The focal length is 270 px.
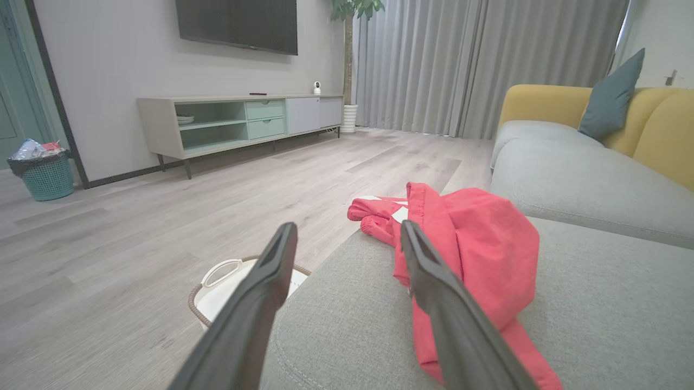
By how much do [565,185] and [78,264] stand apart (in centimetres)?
159.4

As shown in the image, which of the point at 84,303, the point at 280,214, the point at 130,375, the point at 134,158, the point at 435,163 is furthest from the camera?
the point at 435,163

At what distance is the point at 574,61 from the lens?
2776mm

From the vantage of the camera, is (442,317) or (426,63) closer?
(442,317)

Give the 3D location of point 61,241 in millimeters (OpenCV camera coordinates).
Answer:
(-1177, 144, 1033)

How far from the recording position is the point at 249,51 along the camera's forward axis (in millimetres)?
2324

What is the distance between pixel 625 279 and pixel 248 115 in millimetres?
2176

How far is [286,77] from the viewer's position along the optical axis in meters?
2.769

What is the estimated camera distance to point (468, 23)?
310.2 centimetres

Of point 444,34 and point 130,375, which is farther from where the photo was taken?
point 444,34

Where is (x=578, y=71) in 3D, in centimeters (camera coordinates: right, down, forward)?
(253.8, -149.4, 278.3)

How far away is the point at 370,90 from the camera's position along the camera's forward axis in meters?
3.967

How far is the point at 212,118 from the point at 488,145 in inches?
111.93

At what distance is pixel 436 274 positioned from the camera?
7.4cm

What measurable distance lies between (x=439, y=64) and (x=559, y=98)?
62.51 inches

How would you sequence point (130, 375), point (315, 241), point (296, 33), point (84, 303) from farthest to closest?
point (296, 33), point (315, 241), point (84, 303), point (130, 375)

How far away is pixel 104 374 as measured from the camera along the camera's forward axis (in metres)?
0.558

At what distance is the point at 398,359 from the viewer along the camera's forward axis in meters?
0.244

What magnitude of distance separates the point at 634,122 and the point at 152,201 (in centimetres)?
259.7

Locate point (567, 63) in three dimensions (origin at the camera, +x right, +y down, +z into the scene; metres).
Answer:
(2.438, -1.590, 2.812)

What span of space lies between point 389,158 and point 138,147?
74.42 inches

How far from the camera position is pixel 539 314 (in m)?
0.274

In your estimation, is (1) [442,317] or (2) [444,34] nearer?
(1) [442,317]
